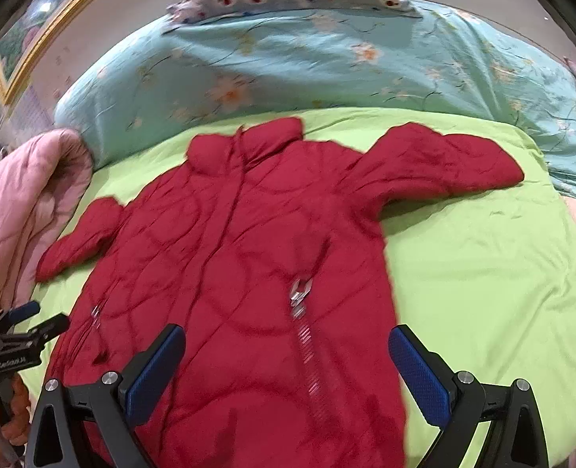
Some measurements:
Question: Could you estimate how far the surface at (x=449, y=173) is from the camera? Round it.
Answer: The depth is 29 cm.

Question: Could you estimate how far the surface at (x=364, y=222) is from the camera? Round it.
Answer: The depth is 27 cm.

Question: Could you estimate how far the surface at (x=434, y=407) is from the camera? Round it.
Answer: The depth is 6 cm.

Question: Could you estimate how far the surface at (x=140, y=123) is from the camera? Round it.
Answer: The depth is 54 cm.

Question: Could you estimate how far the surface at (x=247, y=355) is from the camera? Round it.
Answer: The depth is 20 cm.

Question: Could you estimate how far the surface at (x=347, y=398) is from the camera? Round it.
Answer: The depth is 15 cm.

